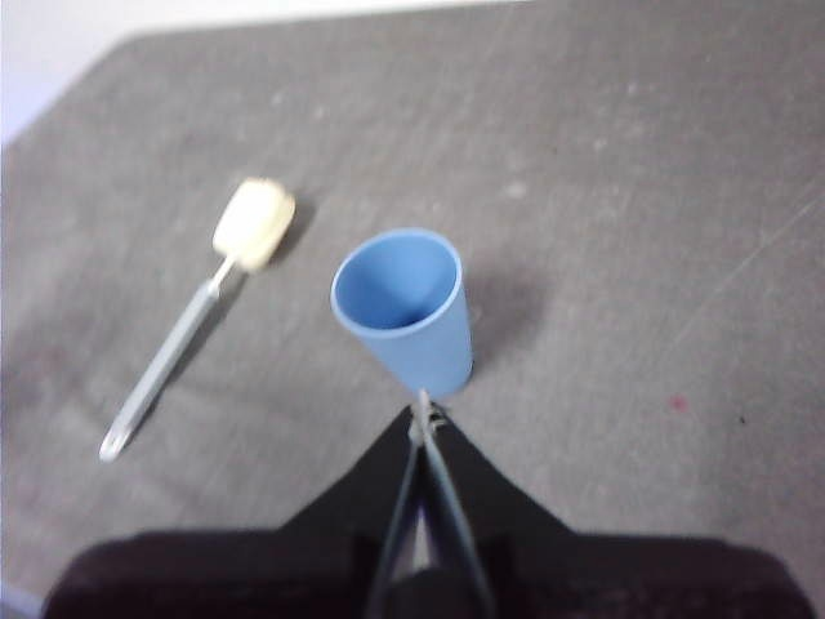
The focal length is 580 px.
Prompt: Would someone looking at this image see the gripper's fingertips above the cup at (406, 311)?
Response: no

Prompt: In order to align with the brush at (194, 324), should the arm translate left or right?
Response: left

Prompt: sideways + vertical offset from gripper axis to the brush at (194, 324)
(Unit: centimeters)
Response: left 20.0 cm; down 12.7 cm

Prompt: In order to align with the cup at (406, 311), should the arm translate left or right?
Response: left

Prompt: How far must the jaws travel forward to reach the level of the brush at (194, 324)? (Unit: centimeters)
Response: about 35.7 cm

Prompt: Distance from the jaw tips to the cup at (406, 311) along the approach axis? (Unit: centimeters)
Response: about 27.2 cm

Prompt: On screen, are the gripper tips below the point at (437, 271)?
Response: yes

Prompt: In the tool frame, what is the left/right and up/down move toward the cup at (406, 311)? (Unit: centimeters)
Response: left 1.1 cm; down 8.1 cm

